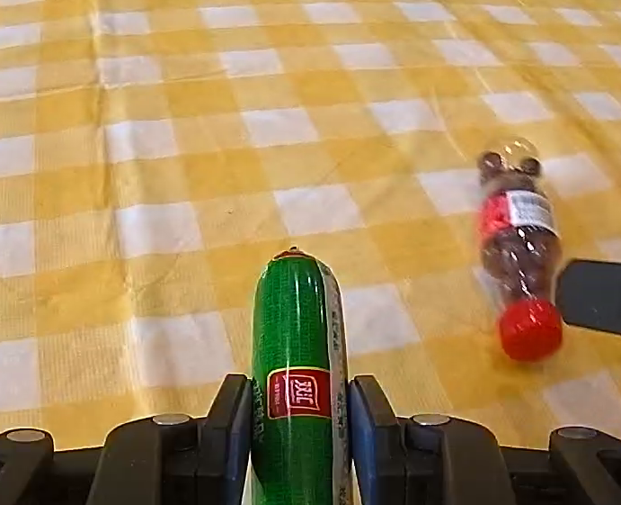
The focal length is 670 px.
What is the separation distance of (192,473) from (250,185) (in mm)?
167

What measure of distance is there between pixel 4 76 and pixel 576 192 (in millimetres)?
270

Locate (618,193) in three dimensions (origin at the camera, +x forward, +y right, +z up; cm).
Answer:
(28.0, 13.9, 2.6)

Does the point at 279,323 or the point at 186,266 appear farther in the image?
the point at 186,266

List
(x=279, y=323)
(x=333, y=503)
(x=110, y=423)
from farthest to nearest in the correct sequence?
1. (x=110, y=423)
2. (x=279, y=323)
3. (x=333, y=503)

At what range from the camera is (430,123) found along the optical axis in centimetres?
29.8

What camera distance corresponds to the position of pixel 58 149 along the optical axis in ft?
0.84

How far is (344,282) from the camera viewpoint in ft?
0.74

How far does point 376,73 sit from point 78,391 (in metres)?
0.21

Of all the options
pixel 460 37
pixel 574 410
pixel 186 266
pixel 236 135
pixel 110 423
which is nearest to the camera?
pixel 110 423

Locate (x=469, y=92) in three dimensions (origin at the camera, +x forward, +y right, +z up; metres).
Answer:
(0.322, 0.080, 0.080)

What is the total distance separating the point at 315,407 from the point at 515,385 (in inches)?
3.66

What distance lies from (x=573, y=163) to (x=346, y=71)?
4.65 inches

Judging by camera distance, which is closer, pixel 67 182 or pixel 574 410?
pixel 574 410

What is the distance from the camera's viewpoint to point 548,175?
0.925ft

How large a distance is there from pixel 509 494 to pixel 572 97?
0.987ft

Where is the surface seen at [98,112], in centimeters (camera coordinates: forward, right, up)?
(27.6, -9.2, 6.0)

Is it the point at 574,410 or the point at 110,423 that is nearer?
the point at 110,423

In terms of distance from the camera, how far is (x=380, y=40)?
348 mm

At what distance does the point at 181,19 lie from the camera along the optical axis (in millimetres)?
342

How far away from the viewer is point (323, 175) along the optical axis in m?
0.26

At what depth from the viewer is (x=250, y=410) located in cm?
13.2

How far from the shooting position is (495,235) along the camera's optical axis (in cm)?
23.4
